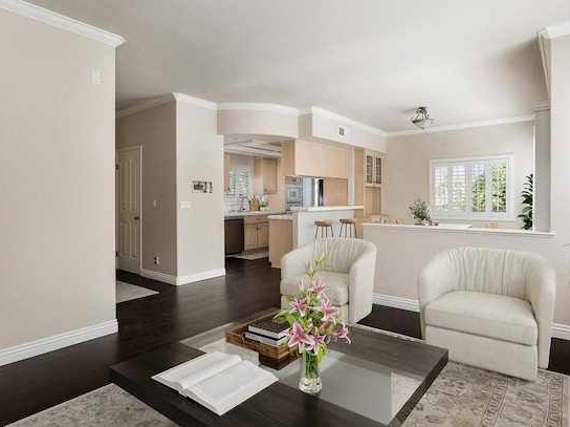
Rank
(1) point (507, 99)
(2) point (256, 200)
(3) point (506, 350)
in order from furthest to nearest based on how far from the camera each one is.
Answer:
(2) point (256, 200) → (1) point (507, 99) → (3) point (506, 350)

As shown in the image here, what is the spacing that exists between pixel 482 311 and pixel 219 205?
4.31m

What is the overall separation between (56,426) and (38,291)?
135 centimetres

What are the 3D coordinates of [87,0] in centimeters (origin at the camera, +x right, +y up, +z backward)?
(-154, 167, -283)

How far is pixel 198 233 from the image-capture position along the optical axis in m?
5.63

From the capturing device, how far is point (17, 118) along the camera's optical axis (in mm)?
2959

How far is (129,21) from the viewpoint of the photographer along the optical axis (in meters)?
3.13

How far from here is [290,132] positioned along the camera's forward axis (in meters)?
6.08

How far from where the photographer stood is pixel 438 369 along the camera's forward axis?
1.86 m

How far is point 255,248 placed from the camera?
8454 mm

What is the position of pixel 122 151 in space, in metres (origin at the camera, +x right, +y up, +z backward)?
(-2.78, 1.07, -6.26)

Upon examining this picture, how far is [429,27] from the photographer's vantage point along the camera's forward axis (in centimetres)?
312

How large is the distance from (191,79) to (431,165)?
17.6 feet

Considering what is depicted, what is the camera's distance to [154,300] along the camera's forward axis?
461cm

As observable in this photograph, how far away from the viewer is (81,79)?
331 cm

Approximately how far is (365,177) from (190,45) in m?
5.01

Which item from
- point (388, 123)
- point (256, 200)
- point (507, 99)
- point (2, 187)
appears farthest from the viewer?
point (256, 200)

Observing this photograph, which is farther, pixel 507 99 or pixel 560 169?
pixel 507 99

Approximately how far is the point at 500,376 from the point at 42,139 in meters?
4.01

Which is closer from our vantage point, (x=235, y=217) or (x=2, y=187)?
(x=2, y=187)

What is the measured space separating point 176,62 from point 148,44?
45cm

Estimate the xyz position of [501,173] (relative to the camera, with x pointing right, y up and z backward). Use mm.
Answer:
(4250, 784, -6766)

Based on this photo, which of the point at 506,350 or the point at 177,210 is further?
the point at 177,210
